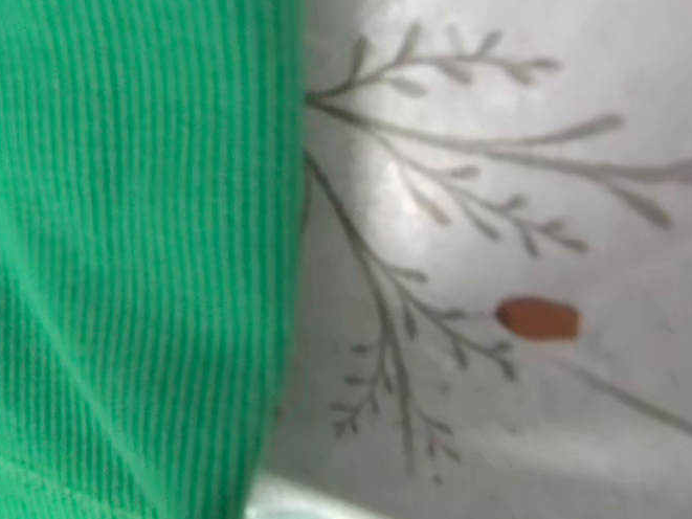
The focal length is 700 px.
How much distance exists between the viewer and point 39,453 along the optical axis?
0.391 ft

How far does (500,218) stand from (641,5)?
24 millimetres

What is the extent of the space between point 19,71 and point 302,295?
4.6 centimetres

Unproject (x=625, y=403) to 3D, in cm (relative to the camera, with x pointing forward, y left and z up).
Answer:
(8.5, -2.9, -1.4)

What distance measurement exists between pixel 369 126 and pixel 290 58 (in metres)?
0.011

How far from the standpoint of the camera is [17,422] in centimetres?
11.6

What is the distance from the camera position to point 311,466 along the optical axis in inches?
4.31

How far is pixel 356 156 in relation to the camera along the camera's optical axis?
3.26 inches

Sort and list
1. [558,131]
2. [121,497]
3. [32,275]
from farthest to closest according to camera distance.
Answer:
[121,497] → [32,275] → [558,131]

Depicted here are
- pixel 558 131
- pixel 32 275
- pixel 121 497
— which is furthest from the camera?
pixel 121 497

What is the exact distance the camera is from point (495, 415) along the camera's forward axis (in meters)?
0.092

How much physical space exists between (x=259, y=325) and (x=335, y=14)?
38 millimetres

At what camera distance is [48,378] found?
0.365 feet

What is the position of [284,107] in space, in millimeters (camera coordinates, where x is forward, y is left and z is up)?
(79, 7, 16)

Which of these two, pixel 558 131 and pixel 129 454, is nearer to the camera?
pixel 558 131

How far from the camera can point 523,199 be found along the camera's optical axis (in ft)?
0.256

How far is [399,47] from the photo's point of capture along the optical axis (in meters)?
0.075

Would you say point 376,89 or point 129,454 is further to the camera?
point 129,454

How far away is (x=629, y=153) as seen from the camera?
0.072 m

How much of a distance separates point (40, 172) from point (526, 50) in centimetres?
6.0

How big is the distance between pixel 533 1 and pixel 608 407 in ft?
0.139

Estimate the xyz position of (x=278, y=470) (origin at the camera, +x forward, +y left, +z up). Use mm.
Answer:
(113, 11, -30)
